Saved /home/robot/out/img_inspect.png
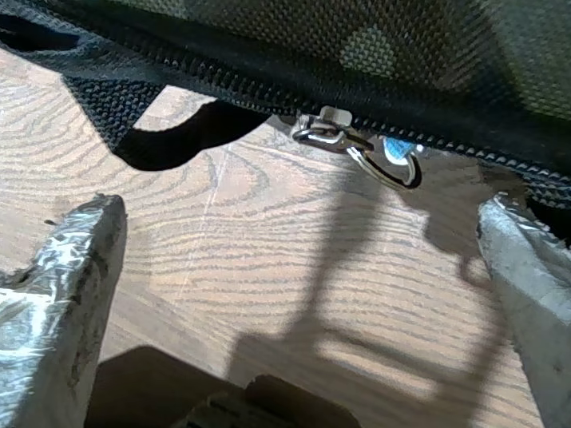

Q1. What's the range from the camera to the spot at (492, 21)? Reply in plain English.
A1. Close to 3.7 in.

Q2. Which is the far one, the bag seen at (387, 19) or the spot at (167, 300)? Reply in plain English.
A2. I think the spot at (167, 300).

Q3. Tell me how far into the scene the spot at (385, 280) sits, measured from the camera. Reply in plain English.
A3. The spot at (385, 280) sits about 11.7 in away.

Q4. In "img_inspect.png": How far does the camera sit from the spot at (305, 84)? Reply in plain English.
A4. Close to 4.2 in.

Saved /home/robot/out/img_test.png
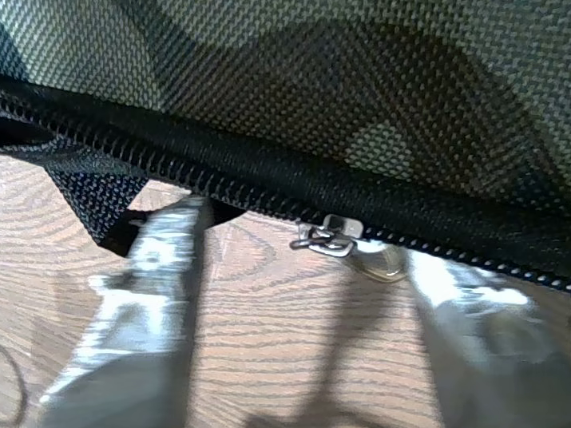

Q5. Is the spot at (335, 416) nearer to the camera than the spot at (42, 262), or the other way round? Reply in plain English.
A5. It looks like the spot at (335, 416) is nearer.

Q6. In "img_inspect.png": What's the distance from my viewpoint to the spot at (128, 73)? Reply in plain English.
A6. About 5.1 in from the camera.

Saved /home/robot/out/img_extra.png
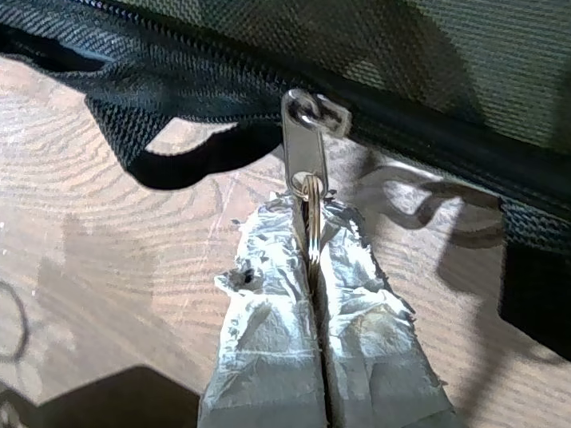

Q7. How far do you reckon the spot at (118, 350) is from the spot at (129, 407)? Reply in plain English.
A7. I get 2.1 in.

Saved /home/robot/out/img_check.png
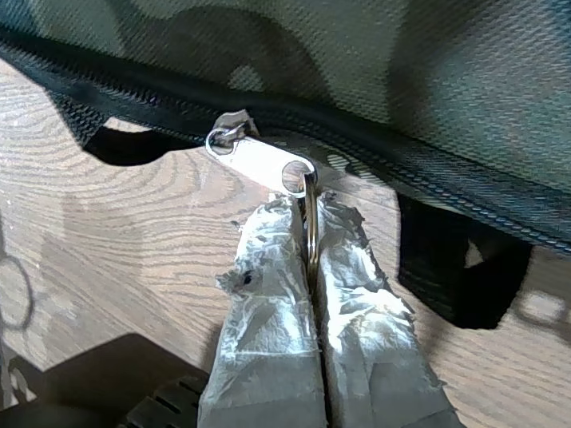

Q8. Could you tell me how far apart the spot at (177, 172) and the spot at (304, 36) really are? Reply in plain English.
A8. I'd say 10.6 in.

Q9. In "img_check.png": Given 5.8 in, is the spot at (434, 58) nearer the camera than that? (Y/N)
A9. Y

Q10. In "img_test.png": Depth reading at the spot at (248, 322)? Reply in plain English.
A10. The spot at (248, 322) sits about 12.2 in away.

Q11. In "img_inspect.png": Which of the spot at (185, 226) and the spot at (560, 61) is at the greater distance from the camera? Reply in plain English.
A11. That's the spot at (185, 226).

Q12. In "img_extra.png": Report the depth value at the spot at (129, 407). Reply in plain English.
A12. Depth: 16.9 in.

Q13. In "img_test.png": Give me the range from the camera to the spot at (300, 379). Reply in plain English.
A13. The camera is 11.9 in from the spot at (300, 379).

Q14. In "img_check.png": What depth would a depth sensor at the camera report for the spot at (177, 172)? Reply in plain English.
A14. The depth is 14.9 in.

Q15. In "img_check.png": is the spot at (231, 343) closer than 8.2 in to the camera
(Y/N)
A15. Y

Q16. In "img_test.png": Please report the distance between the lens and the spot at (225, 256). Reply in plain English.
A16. 12.1 in.

